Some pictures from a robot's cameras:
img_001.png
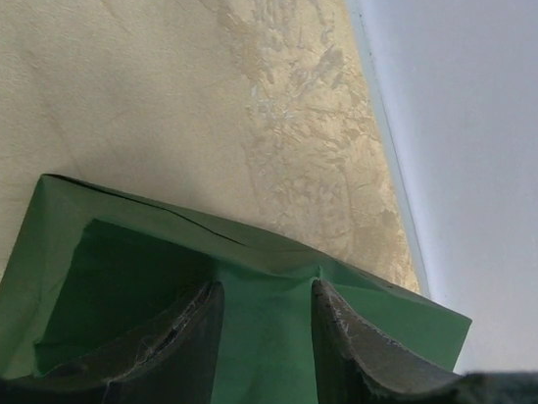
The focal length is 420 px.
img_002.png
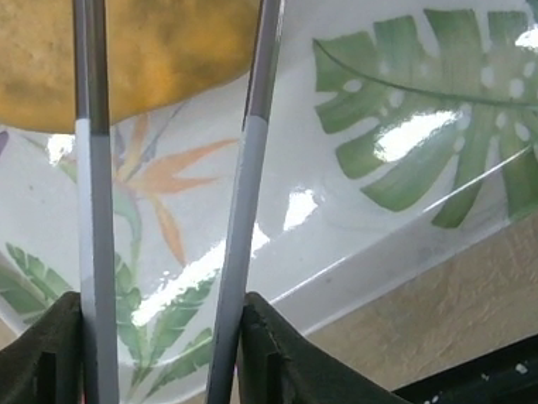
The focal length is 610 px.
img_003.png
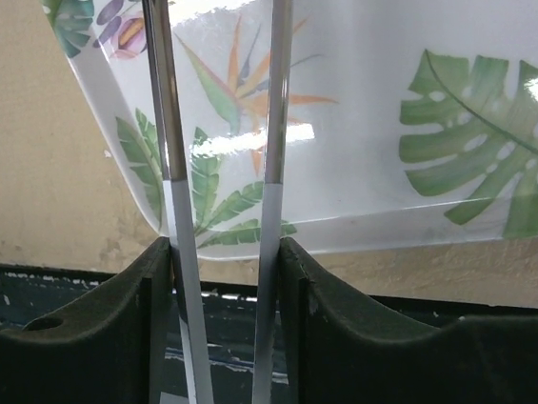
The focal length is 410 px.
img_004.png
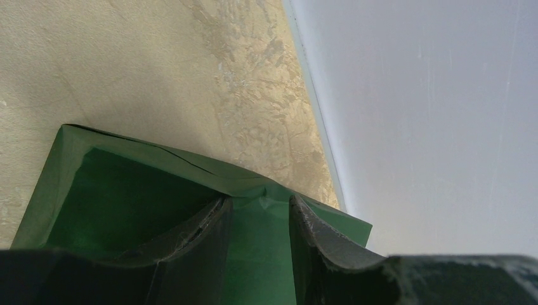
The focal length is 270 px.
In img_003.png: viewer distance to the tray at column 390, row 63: 174 millimeters
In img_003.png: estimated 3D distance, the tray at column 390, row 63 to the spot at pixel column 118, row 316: 149 millimeters
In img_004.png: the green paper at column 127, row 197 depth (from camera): 130 millimeters
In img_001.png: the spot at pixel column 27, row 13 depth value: 167 millimeters
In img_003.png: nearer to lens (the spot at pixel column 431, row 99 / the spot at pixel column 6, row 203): the spot at pixel column 431, row 99
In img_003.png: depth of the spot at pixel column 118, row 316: 75 millimeters
